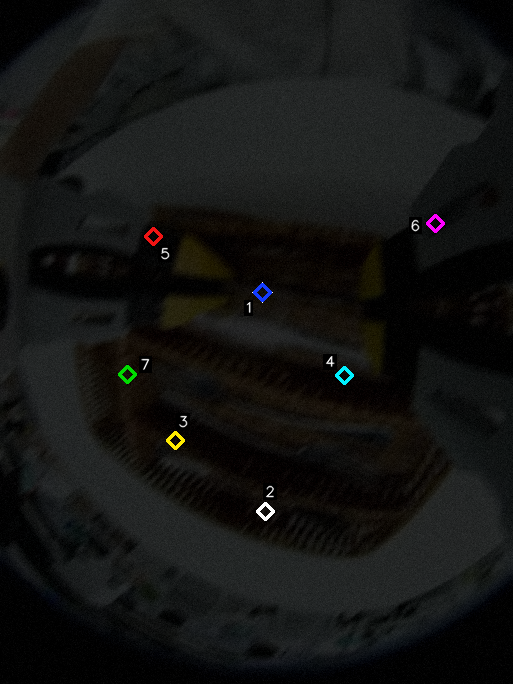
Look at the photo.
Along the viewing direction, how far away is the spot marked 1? 14.6 centimeters
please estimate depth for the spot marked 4 13.9 centimeters
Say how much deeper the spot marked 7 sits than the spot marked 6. 11.1 centimeters
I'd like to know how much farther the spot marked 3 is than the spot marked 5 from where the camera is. 6.2 centimeters
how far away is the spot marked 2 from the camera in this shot 16.9 centimeters
